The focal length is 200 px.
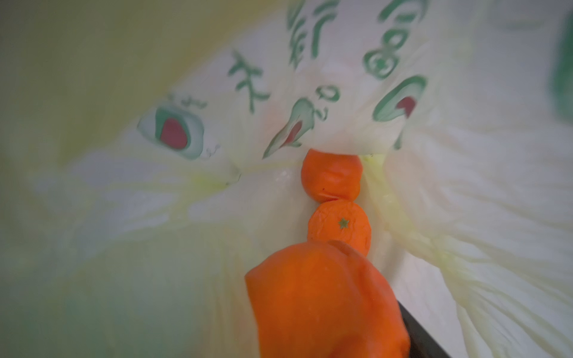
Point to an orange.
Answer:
(319,297)

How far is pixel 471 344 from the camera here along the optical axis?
6.83 inches

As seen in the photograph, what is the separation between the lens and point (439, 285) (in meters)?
0.198

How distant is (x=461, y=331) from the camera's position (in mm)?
178

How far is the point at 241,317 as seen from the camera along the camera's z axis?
0.238 feet

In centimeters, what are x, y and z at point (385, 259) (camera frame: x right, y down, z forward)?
(9.0, 7.0, 21.5)

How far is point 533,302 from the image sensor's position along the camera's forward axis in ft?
0.557

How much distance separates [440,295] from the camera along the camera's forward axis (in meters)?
0.194

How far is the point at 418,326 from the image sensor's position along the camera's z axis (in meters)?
0.075

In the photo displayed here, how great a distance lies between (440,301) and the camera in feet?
0.629
